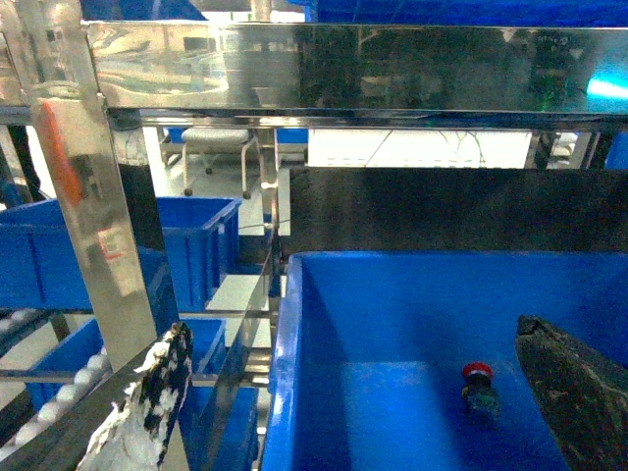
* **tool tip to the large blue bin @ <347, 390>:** 17.2 in
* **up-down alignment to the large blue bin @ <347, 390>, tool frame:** down by 13.7 in
